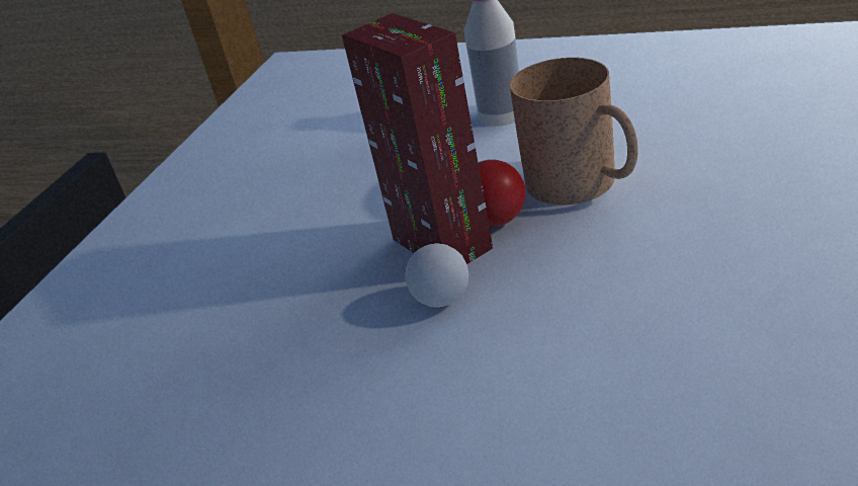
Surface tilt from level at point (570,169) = 89°
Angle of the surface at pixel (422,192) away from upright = 0°
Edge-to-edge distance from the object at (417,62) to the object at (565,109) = 8 centimetres
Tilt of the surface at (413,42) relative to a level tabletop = 0°
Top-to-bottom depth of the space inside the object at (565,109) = 11 centimetres
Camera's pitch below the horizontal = 34°
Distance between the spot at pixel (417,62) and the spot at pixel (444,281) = 19 centimetres
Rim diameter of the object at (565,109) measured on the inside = 9 centimetres
